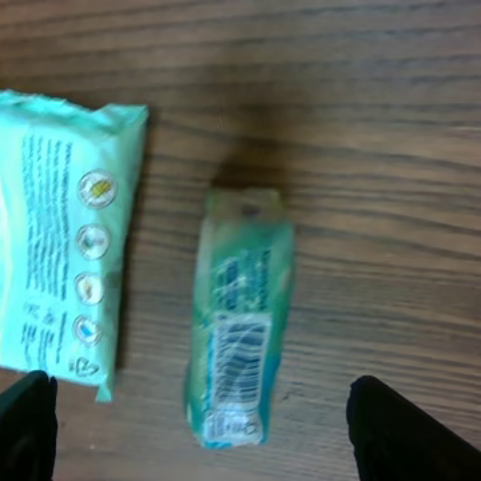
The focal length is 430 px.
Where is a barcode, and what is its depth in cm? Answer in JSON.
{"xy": [239, 334], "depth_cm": 12.6}
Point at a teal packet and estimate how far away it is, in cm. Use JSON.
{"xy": [38, 155], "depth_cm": 14.4}
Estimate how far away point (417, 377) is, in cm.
17.8
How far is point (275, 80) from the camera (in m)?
0.153
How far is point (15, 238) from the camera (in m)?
0.162
